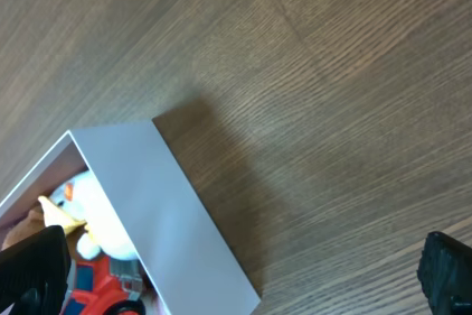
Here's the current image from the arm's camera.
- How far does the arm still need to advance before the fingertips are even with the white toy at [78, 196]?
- 17.3 cm
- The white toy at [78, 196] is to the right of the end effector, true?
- No
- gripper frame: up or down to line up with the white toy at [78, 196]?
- Down
